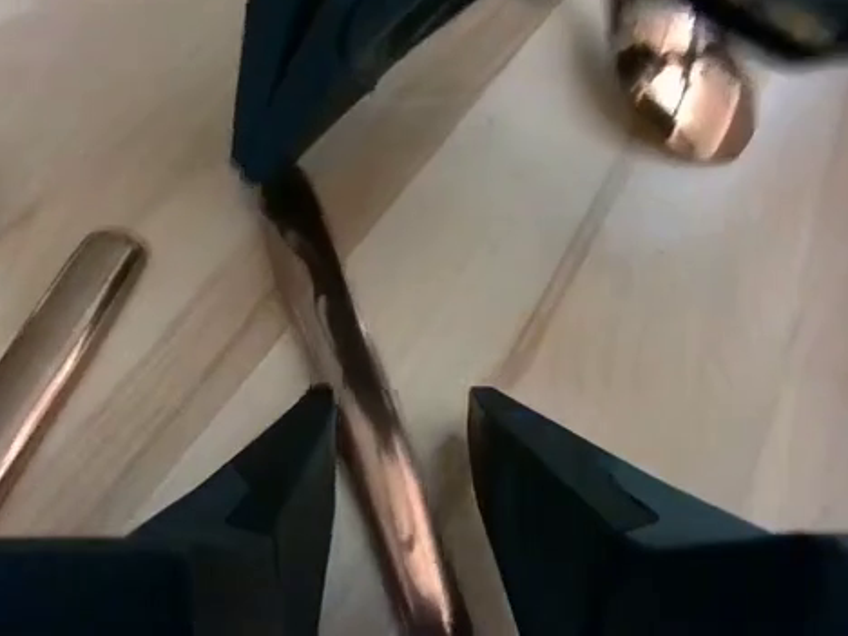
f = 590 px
Q1. How far forward along the gripper's pointing direction does the strip near 341,346 sit relative to the gripper's fingertips? No need to be exact.
A1. approximately 13 millimeters

Q2. Hey, is the spoon bowl near 685,93 within 65 millimeters of your fingertips right now? (Y/N)
A2. N

Q3. For alignment with the strip near 341,346, what lateral step should the arm take? No need to be exact.
A3. 11 millimeters to the left

